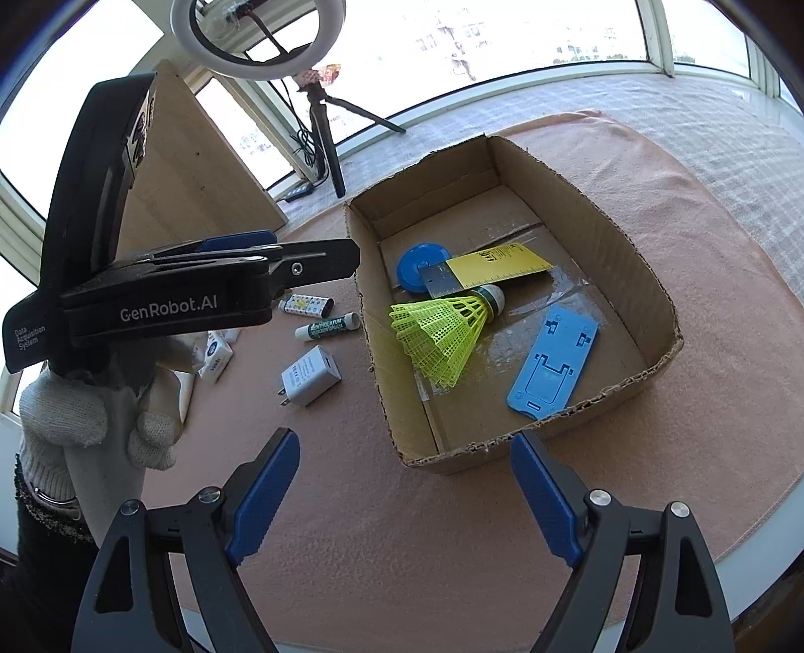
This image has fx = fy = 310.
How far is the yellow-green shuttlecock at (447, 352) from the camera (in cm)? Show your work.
Actual size ≈ 5.7 cm
Edges: (438, 298), (453, 388)
Size in pixels = sqrt((453 - 438)^2 + (388 - 298)^2) = 91 px
Depth = focal length * actual size / size in pixels = 310 * 5.7 / 91 = 19.4 cm
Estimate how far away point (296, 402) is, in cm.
26.0
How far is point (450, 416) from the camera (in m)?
0.21
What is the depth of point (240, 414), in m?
0.31
